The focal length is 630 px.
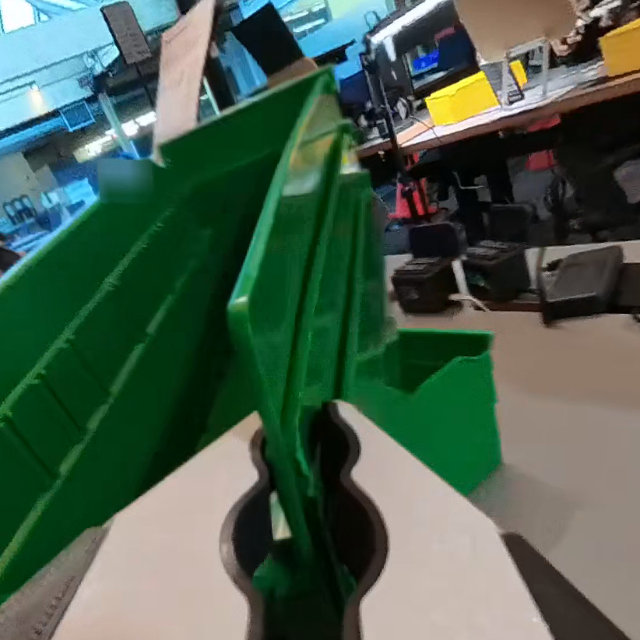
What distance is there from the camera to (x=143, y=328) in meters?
0.273

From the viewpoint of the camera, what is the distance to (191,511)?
93mm

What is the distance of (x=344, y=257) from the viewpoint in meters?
0.216

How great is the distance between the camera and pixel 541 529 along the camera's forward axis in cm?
37.9

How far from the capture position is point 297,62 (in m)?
2.836

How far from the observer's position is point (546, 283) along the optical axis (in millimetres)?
746

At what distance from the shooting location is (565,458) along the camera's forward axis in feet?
1.434

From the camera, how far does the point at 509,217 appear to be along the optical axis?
765mm

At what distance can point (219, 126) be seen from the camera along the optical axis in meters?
0.343
